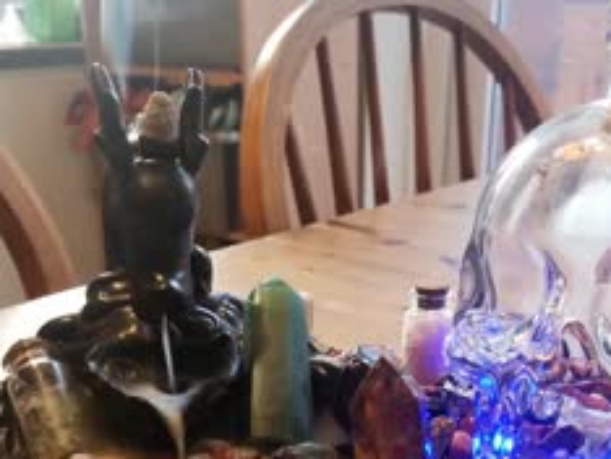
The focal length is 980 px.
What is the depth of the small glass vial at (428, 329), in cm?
72.3
